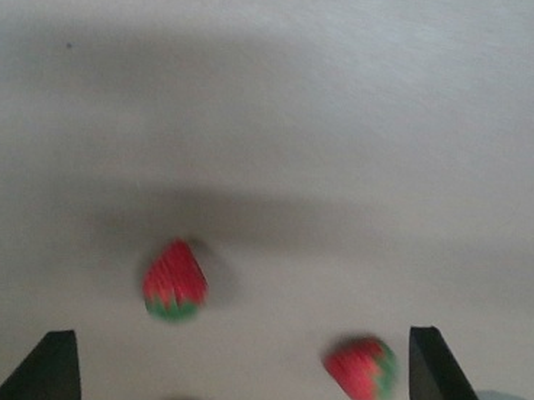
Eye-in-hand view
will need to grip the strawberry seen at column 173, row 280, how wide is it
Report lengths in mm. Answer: Approximately 30 millimetres
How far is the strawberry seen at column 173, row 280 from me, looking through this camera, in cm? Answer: Approximately 27.0 centimetres
